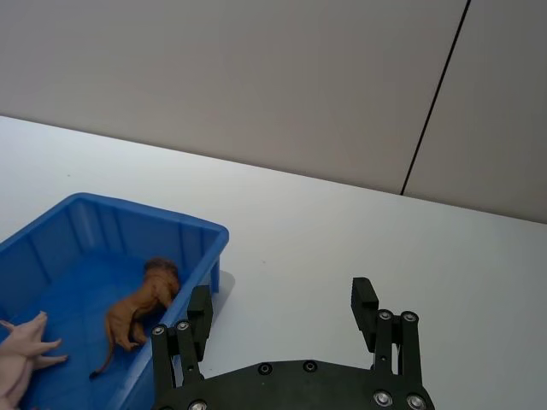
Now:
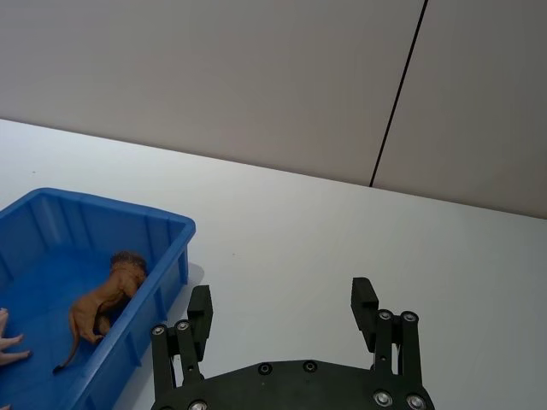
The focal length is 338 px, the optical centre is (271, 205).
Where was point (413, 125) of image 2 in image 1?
[449, 133]
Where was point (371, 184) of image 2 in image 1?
[402, 192]
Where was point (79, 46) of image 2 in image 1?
[114, 53]
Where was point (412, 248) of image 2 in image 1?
[448, 261]
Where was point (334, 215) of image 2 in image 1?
[366, 224]
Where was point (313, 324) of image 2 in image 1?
[347, 337]
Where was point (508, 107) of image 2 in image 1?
out of view
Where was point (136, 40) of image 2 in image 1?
[169, 47]
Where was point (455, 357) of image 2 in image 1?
[499, 379]
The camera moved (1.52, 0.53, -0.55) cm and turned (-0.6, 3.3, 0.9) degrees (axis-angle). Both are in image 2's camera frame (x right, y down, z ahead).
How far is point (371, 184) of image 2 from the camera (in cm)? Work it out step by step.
Match in image 1: (402, 192)
Lens distortion: small
Corrected for the turn = (402, 192) rotated by (0.6, -3.3, -0.9) degrees = (380, 187)
Disparity in x = 380 − 371 = 9 px, too small to triangulate
Depth by eye ≈ 57.1 cm
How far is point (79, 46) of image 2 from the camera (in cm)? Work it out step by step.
Match in image 1: (114, 53)
Lens distortion: small
Corrected for the turn = (114, 53) rotated by (0.6, -3.3, -0.9) degrees = (86, 47)
Disparity in x = 86 − 79 = 7 px, too small to triangulate
Depth by eye ≈ 52.9 cm
